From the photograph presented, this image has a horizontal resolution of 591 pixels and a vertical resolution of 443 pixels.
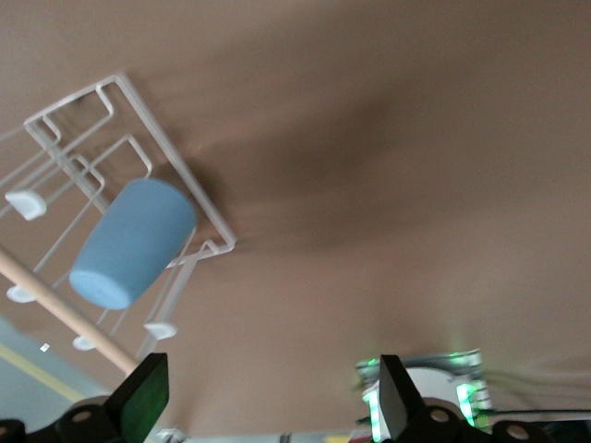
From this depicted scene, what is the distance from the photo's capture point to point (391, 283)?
1.539ft

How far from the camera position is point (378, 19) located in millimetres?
282

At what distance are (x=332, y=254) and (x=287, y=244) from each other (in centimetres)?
5.8

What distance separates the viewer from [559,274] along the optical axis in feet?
1.395

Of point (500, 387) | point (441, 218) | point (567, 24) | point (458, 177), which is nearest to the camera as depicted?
point (567, 24)

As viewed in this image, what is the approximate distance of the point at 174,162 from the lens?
391mm

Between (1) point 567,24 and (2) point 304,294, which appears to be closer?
(1) point 567,24

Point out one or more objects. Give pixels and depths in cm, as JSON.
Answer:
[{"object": "wooden dowel", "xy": [66, 315], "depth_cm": 29.6}, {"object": "white rack", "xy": [176, 166], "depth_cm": 39.3}, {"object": "light-blue cup", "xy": [135, 243], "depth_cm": 30.1}]

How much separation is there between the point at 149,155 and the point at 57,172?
0.120m

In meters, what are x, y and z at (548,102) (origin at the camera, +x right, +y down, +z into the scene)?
(0.216, -0.106, 0.306)

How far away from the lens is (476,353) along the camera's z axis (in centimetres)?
54.0

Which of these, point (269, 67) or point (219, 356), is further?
point (219, 356)

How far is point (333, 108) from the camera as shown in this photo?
1.087 ft

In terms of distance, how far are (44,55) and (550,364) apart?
0.749m

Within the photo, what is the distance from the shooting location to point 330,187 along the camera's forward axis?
1.269ft

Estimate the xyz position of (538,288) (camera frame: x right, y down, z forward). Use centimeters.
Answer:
(30.0, 7.9, 44.3)

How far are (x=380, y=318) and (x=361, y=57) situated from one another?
35.8 centimetres

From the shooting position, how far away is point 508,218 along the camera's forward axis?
384 millimetres
